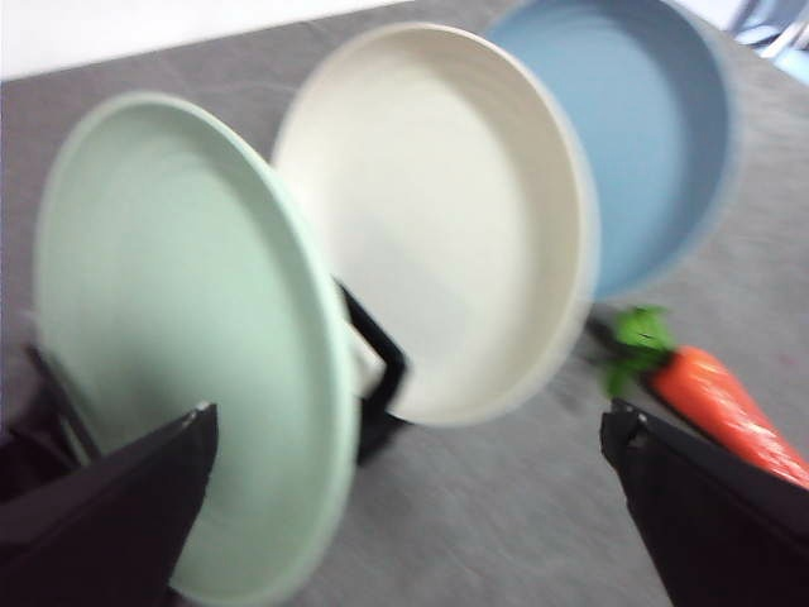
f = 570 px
How far must I push the gripper forward so the fingertips line up with the green plate at (178, 340)? No need to be exact.

11 centimetres

Operator check: the green plate at (178, 340) left or right of TCP?

left

